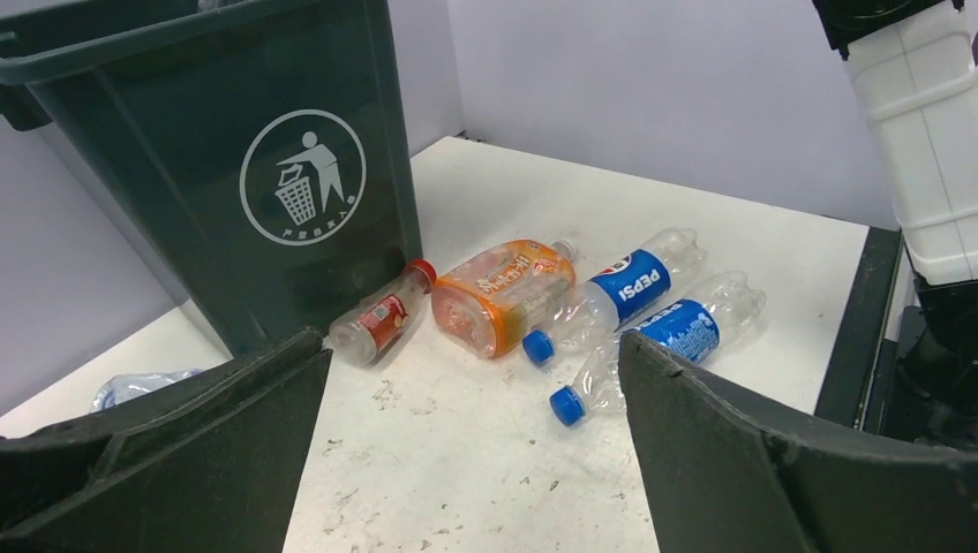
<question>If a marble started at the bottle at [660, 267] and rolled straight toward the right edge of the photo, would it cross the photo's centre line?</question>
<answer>no</answer>
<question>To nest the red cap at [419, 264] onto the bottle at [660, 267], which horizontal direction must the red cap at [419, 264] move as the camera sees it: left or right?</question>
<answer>right</answer>
